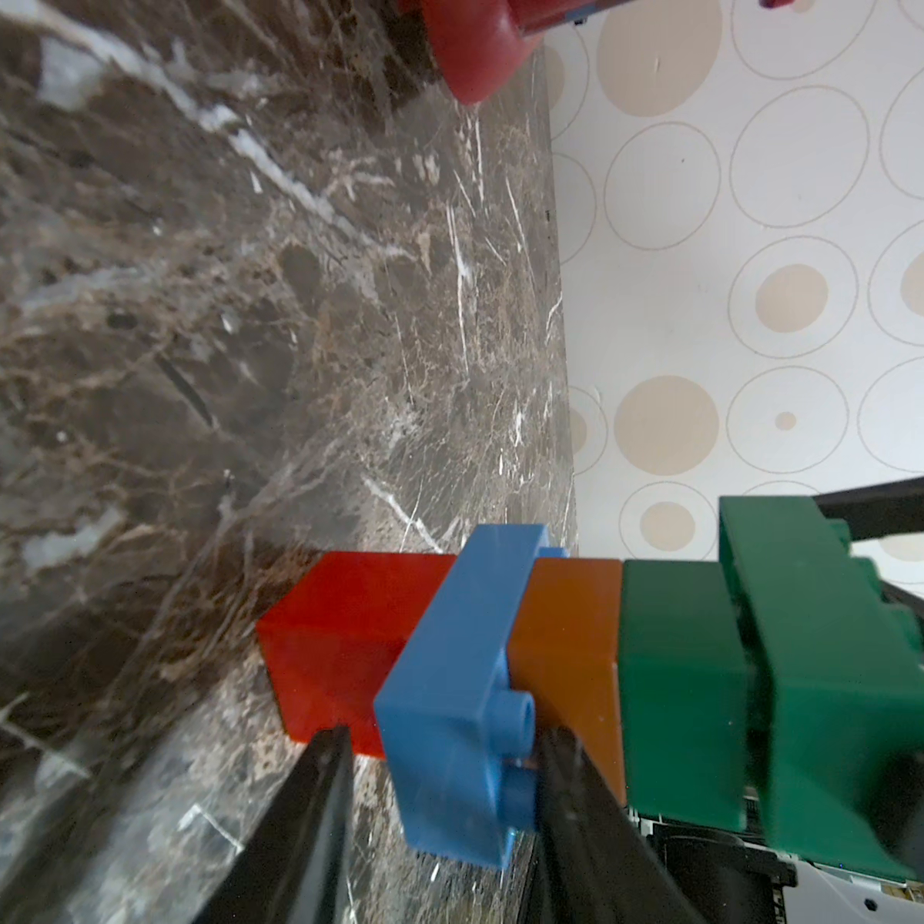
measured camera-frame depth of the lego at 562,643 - 9.1cm.
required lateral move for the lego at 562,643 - Right.
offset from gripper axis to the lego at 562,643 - Right: 2.2cm, up: 2.0cm.
